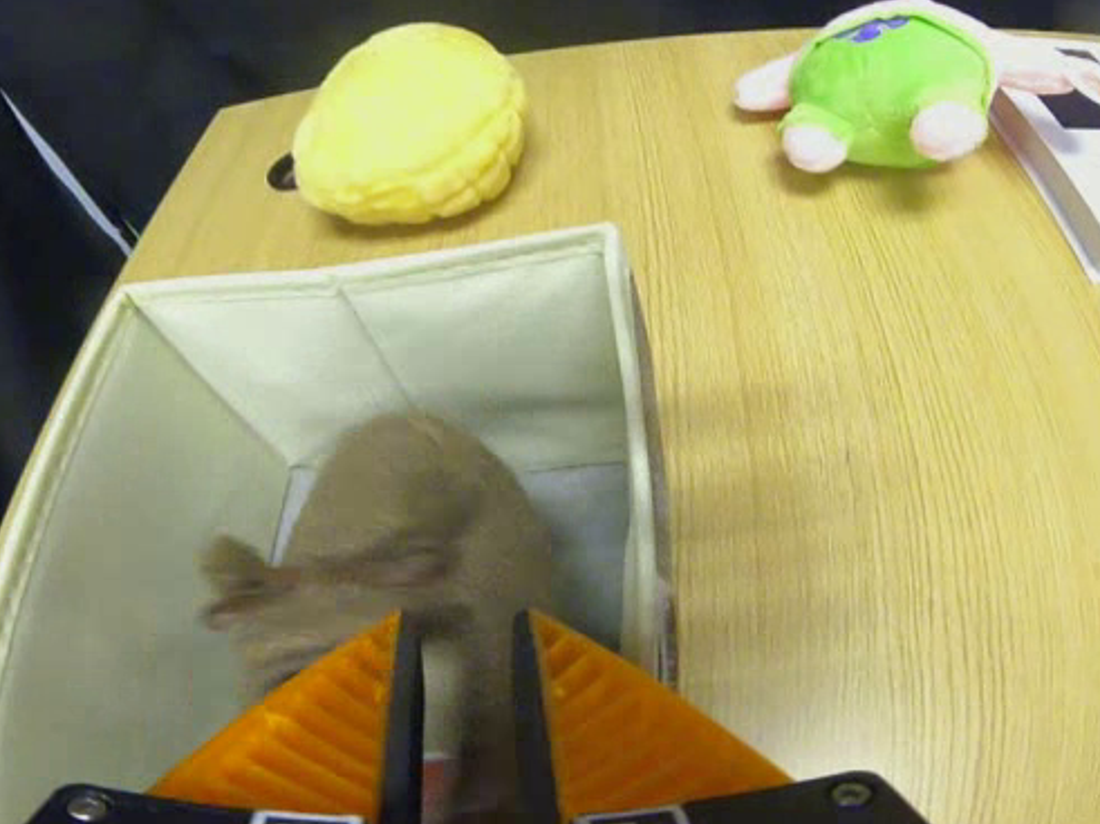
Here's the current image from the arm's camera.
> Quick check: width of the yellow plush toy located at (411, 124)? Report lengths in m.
Around 0.141 m, I'd say.
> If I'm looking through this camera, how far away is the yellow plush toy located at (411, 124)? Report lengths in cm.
42.3 cm from the camera.
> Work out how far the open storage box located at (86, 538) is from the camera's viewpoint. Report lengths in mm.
222 mm, roughly.
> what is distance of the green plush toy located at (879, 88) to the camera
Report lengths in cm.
34.5 cm or so.
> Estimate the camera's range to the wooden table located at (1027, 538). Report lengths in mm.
Somewhere near 250 mm.
